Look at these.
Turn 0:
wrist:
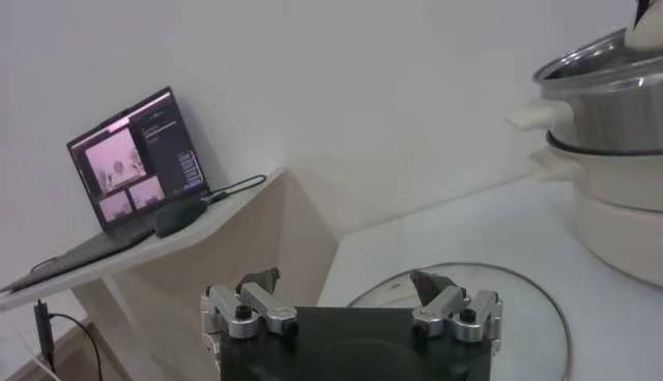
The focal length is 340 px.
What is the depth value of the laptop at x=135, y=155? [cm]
82.2 cm
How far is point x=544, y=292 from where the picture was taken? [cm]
38.7 cm
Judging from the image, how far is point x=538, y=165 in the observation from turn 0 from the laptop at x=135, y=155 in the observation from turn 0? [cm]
83.9 cm
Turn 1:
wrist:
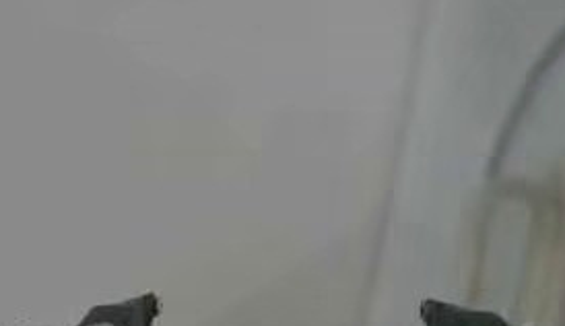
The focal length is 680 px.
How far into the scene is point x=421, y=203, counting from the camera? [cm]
59.3 cm
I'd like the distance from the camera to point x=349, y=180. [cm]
68.0 cm
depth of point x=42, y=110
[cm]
65.6 cm
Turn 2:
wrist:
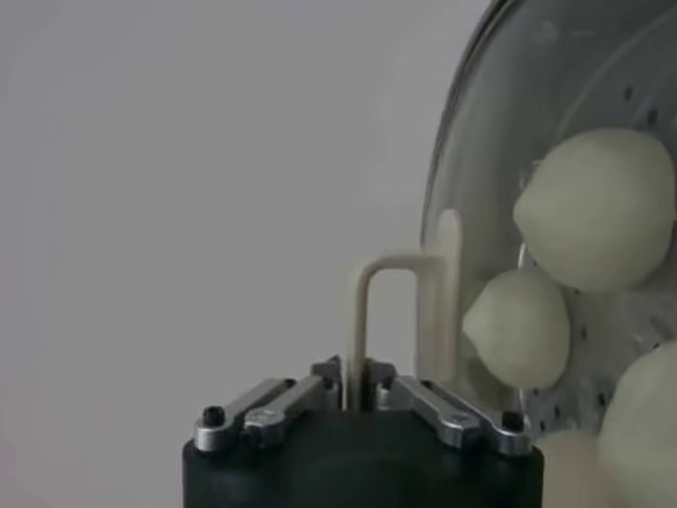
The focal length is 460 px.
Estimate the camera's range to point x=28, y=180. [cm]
48.3 cm
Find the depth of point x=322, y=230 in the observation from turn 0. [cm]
80.4 cm
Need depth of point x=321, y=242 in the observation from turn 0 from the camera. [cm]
81.5 cm
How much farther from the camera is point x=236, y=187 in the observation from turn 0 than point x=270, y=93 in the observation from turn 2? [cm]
19.9 cm
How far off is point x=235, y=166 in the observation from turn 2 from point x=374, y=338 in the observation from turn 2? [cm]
24.5 cm
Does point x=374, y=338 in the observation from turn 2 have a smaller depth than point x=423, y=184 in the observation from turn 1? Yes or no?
yes
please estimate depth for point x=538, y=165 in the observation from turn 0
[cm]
38.7 cm
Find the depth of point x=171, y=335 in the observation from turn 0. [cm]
102.7 cm
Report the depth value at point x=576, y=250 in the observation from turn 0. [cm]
42.8 cm
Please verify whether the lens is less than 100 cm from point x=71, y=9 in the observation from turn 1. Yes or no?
yes
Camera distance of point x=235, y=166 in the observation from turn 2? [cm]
49.1 cm
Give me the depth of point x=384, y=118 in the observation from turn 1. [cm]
67.2 cm
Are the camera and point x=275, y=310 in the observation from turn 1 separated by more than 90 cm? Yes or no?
no
